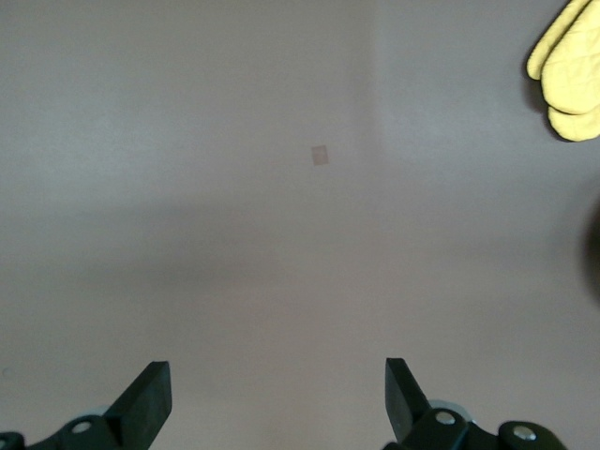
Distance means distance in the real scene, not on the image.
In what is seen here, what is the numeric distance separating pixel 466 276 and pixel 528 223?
0.13m

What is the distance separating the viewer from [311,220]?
23.13 inches

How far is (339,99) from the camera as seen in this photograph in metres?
0.55

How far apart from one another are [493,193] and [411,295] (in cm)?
21.0

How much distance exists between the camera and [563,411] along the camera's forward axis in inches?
25.46

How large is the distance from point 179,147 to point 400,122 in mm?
345

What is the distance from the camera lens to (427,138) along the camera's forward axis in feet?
1.83

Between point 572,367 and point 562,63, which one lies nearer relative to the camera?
point 562,63

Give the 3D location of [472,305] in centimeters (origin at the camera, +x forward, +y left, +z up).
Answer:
(61.1, -28.6, -12.9)

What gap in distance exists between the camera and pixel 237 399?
657mm

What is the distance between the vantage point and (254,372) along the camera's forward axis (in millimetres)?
646

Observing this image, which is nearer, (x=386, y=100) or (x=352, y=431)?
(x=386, y=100)

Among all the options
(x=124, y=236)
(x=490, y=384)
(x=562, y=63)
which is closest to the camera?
(x=562, y=63)

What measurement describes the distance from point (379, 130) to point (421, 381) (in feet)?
1.44

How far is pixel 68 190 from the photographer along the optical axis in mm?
587

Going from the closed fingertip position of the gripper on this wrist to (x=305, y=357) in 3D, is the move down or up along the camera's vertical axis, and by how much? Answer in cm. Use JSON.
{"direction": "down", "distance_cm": 16.4}

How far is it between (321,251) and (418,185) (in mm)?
188

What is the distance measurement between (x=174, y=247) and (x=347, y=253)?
286mm

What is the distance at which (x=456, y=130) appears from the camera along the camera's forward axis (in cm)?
55.4

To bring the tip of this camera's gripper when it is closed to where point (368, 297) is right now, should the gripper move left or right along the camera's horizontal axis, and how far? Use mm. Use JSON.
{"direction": "right", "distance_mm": 121}

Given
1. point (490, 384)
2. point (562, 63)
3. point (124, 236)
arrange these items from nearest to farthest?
point (562, 63) < point (124, 236) < point (490, 384)

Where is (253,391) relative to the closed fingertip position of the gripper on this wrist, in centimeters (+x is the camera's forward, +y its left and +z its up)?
(48.9, 7.9, -23.1)

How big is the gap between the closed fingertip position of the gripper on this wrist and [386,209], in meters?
0.45

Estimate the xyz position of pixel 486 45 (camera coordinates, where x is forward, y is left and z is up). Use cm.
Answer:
(52.9, -26.9, 27.0)

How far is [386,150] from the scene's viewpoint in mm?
563

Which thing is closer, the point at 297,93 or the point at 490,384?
the point at 297,93

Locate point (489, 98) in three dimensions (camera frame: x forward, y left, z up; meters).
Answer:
(0.544, -0.282, 0.196)
